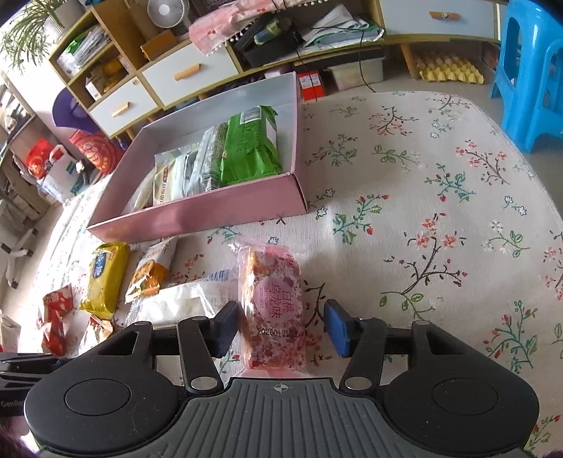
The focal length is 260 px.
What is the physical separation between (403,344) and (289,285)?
0.208 ft

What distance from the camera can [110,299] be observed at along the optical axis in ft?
0.715

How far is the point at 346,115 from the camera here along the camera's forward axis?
0.860ft

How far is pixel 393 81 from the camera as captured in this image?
2.671 feet

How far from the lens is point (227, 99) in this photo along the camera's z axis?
0.311 metres

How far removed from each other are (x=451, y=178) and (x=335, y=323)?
0.539ft

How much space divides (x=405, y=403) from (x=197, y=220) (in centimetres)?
21.5

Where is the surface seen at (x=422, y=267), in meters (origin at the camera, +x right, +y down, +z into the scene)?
(0.092, 0.016, 0.155)

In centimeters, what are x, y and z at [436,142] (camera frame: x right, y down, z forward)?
(14.6, -9.5, 20.4)

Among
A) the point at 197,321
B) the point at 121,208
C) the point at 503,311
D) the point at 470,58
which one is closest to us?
the point at 197,321

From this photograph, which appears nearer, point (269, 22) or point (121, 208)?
point (121, 208)

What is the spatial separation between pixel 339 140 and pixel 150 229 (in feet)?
0.681

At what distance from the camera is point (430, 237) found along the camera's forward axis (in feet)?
0.536

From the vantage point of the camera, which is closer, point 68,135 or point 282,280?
point 282,280

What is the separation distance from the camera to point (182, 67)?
0.780 metres

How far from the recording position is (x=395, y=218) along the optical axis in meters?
0.181

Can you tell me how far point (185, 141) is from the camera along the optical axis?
1.145 feet

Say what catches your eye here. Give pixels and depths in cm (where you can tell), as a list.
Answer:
- pink box [197,215]: 21.9 cm
- pink see-through snack packet [271,299]
- blue plastic stool [528,70]
- green packet [250,148]: 21.1 cm
